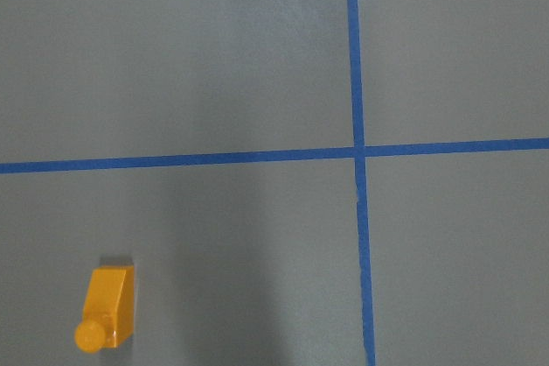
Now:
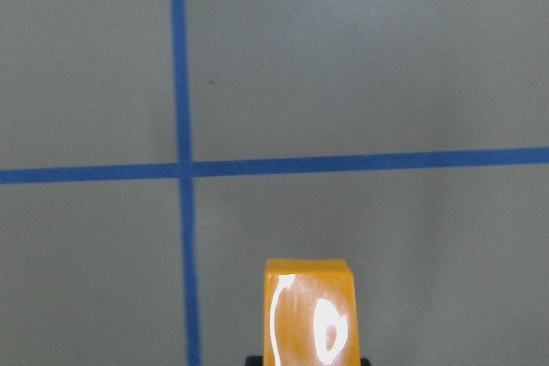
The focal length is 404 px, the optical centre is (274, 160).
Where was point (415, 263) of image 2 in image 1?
[95, 230]
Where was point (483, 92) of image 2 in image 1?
[140, 121]
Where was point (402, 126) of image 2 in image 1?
[90, 142]
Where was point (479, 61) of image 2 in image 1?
[137, 101]
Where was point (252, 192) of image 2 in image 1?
out of view
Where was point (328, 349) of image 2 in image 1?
out of view
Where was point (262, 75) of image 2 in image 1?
[4, 108]
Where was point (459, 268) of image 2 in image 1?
[122, 233]
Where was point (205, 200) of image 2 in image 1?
out of view
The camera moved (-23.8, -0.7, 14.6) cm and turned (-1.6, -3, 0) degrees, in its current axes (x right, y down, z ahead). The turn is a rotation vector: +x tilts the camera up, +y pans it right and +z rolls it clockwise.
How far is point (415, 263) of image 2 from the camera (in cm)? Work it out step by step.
Match in image 1: (95, 230)
Lens distortion: small
Without the rotation = (95, 230) rotated by (1.6, 3, 0) degrees = (120, 217)
Parallax in x = 120 - 415 = -295 px
Pixels from centre = 120 - 274 = -154 px
Depth = (focal length * move right - pixels from centre * move ahead) / parallax = (404 * (-23.8) - (-154) * 14.6) / (-295) = (-9615.2 - (-2248.4)) / (-295) = -7366.8 / (-295) = 25.0 cm
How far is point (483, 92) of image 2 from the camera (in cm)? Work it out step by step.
Match in image 1: (140, 121)
Lens distortion: small
Without the rotation = (140, 121) rotated by (1.6, 3, 0) degrees = (163, 110)
Parallax in x = 163 - 483 = -320 px
Pixels from centre = 163 - 274 = -111 px
Depth = (focal length * move right - pixels from centre * move ahead) / parallax = (404 * (-23.8) - (-111) * 14.6) / (-320) = (-9615.2 - (-1620.6)) / (-320) = -7994.6 / (-320) = 25.0 cm
